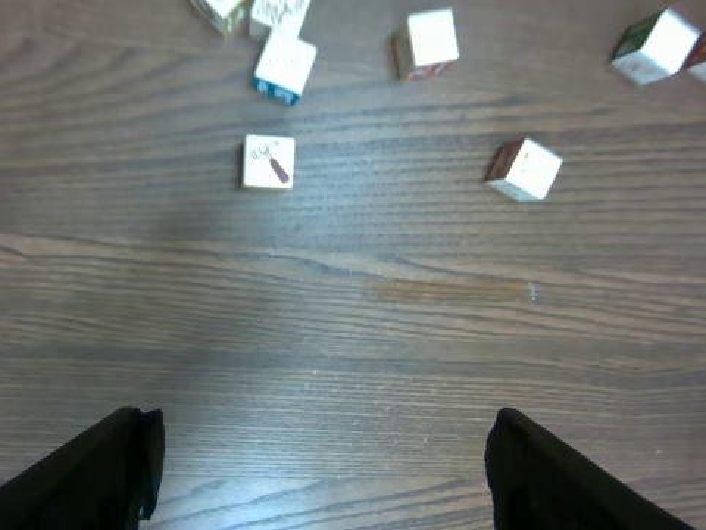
Input: Which of the pale hammer-printed wooden cube at column 528, row 164 or the hammer-print cube at column 655, row 44 would a right-to-left scan of the image pass over first?
[A] the hammer-print cube
[B] the pale hammer-printed wooden cube
Output: A
Input: Which side of the frame should the arm head for if it wants to touch the pale hammer-printed wooden cube at column 528, row 164: right or left?
[A] left
[B] right
Output: B
Input: If the items were numbered upward starting from the bottom of the picture, which of the pale hammer-printed wooden cube at column 528, row 164 or the hammer-print cube at column 655, row 44 gets the larger number?
[A] the hammer-print cube
[B] the pale hammer-printed wooden cube
Output: A
